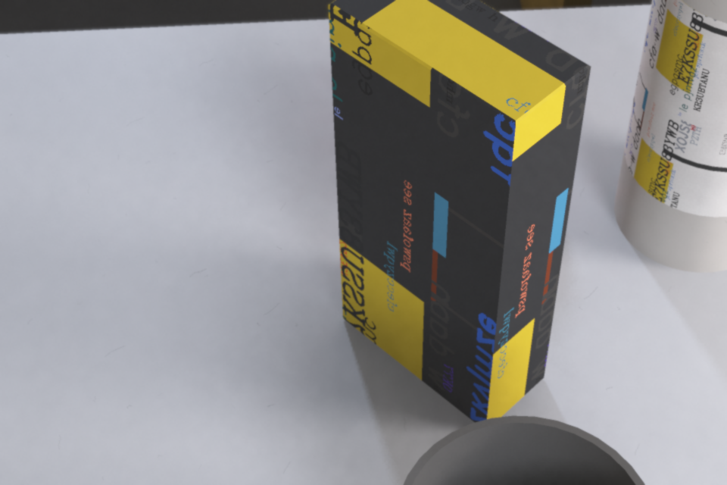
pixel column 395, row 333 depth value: 23.1 in.
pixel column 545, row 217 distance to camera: 19.6 in.
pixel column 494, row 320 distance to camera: 20.4 in.
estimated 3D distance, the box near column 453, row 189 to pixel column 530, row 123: 2.0 in.
